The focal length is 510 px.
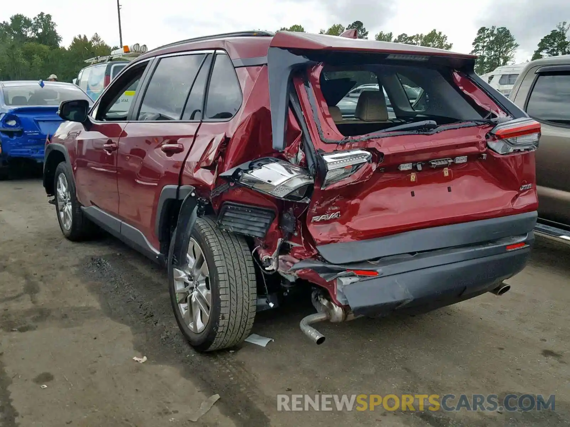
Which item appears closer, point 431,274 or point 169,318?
point 431,274

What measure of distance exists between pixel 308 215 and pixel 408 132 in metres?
0.66

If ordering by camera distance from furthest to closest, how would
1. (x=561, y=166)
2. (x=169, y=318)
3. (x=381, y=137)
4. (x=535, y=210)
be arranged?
(x=561, y=166), (x=169, y=318), (x=535, y=210), (x=381, y=137)

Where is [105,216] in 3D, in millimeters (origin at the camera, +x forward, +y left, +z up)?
(4305, 1521, -29)

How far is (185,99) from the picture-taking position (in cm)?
332

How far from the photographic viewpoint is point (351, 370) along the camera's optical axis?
9.52ft

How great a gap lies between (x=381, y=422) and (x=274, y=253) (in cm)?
97

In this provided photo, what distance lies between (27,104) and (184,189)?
7282mm

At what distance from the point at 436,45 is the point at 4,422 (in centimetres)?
7817

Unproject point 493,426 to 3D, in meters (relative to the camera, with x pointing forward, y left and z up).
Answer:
(2.43, -1.00, -1.02)

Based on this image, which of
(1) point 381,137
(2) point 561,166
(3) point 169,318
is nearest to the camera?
(1) point 381,137

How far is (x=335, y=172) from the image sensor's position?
2.32m

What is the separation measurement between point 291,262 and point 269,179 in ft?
1.51

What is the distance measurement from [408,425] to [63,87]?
928 cm

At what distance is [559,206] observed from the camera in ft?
15.3

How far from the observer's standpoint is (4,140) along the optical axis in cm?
816

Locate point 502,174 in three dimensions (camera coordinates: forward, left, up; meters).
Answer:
(2.82, -1.21, 0.22)

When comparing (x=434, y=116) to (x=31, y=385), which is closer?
(x=31, y=385)

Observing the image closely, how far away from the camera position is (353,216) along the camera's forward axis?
2477mm

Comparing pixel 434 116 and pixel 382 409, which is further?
pixel 434 116

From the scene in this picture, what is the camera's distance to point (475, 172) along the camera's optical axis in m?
2.76

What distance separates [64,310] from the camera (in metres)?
3.64

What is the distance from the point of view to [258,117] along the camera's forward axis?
8.77 ft
